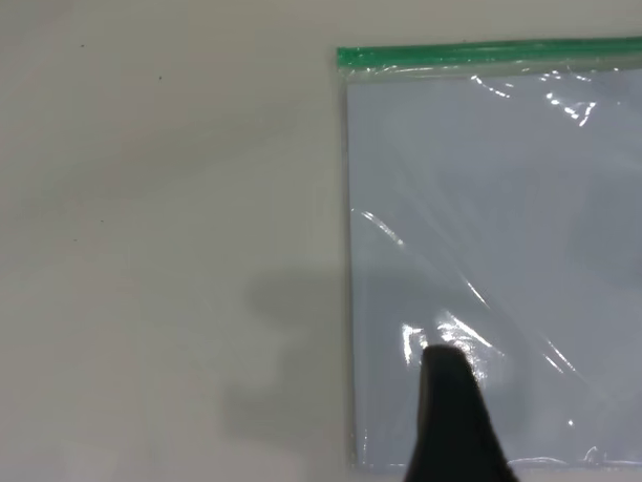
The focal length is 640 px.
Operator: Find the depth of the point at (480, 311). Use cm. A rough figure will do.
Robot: 36 cm
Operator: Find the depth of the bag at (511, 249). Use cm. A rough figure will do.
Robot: 36 cm
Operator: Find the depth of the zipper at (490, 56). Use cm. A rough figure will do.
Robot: 38 cm
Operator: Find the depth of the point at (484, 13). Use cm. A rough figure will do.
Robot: 38 cm
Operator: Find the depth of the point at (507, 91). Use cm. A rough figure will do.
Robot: 37 cm
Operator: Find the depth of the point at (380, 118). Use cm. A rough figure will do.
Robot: 38 cm
